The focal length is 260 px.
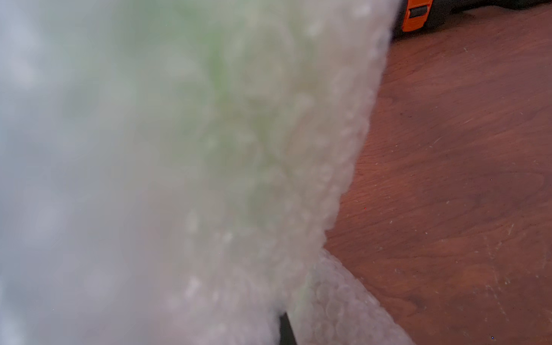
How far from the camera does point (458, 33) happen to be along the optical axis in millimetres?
322

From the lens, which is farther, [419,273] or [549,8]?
[549,8]

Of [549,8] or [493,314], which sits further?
[549,8]

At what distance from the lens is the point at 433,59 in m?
0.29

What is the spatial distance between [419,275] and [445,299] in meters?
0.01

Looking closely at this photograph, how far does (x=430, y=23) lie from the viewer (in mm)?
339

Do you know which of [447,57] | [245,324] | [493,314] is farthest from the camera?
[447,57]

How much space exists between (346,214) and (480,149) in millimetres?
119

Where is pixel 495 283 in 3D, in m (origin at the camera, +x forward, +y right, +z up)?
(0.140, 0.118, -0.055)

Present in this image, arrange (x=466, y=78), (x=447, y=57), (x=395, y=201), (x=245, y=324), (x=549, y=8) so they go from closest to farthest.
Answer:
(x=245, y=324) < (x=395, y=201) < (x=466, y=78) < (x=447, y=57) < (x=549, y=8)

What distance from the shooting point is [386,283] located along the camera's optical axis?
14.7 cm

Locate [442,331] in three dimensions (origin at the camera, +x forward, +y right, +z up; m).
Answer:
(0.130, 0.083, -0.074)

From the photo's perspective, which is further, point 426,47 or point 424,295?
point 426,47

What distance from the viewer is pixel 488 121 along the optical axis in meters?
0.22

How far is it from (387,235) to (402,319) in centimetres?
4.6

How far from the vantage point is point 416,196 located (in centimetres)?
18.1

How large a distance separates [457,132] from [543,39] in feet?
0.64

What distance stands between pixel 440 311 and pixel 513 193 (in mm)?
97

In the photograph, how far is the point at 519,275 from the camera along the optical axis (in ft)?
0.46

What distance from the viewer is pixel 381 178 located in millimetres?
195

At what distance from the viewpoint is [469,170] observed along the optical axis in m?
0.19

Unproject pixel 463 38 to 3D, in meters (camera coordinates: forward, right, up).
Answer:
(0.311, 0.224, 0.150)
